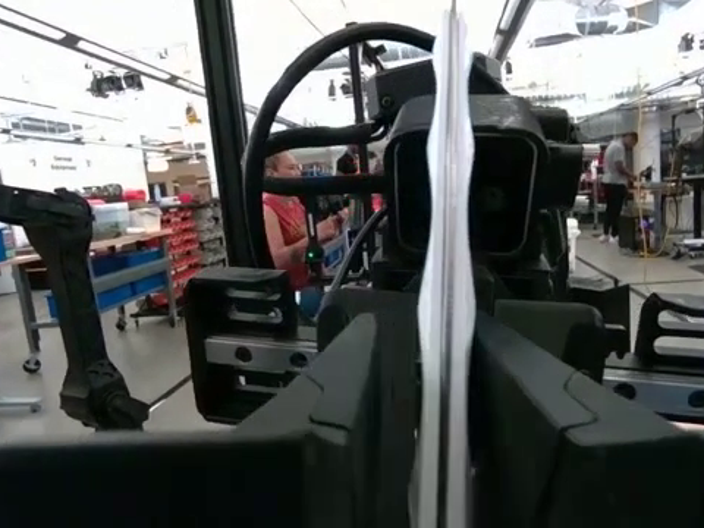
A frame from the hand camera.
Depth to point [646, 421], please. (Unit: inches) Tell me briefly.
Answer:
The camera is 2.3 inches from point [646, 421].
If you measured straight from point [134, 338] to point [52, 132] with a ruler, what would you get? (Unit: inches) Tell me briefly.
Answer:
Straight line: 93.3 inches.
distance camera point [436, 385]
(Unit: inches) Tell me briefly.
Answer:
Looks like 3.4 inches.
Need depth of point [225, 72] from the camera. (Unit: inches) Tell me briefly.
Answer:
About 20.9 inches from the camera.
